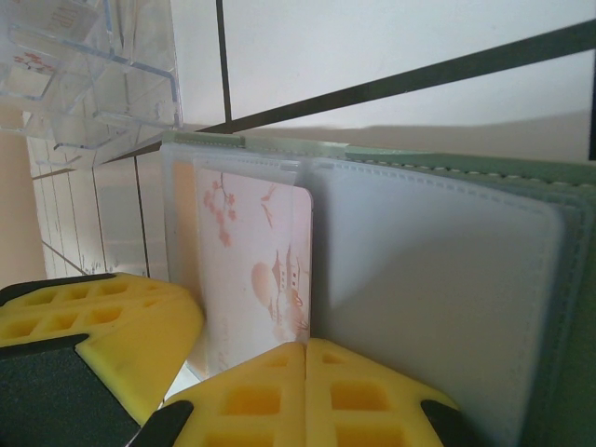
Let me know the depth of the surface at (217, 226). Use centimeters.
11.6cm
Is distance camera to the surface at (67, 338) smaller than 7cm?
no
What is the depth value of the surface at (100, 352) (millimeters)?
103mm
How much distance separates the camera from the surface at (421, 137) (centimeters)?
7.2cm
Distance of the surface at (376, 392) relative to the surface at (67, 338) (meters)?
0.088m
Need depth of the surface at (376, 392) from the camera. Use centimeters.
7.0cm
